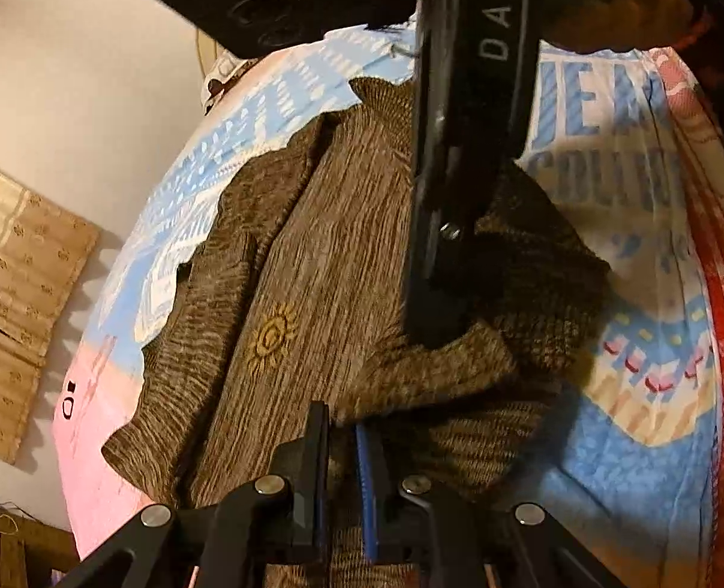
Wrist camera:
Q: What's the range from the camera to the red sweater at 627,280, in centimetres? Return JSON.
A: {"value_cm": null}
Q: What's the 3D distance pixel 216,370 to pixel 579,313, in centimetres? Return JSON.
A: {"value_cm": 23.5}
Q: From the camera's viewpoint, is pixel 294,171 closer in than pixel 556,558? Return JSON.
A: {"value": false}
